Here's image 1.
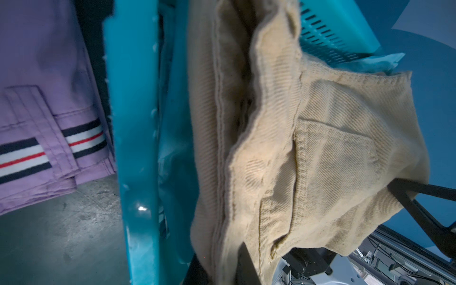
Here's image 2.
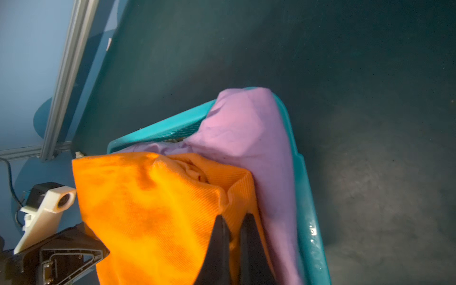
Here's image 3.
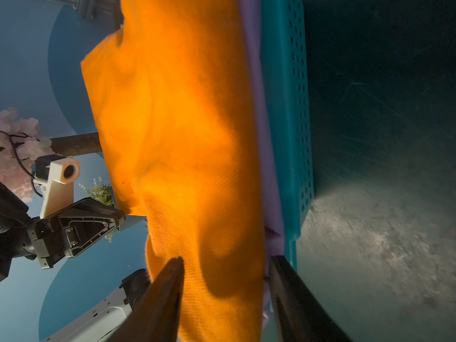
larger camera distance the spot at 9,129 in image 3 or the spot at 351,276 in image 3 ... The spot at 9,129 in image 3
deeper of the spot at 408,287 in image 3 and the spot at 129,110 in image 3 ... The spot at 129,110 in image 3
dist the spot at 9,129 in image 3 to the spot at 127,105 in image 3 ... 0.41 meters
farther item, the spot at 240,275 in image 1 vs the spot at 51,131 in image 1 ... The spot at 51,131 in image 1
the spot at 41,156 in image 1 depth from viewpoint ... 0.10 meters
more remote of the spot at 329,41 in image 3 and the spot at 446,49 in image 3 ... The spot at 329,41 in image 3
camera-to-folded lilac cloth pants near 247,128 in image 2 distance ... 0.12 meters
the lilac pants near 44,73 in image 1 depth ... 0.09 meters
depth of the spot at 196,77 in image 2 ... 0.31 meters
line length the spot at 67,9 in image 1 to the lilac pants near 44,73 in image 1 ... 0.04 meters
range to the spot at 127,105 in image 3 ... 0.21 meters
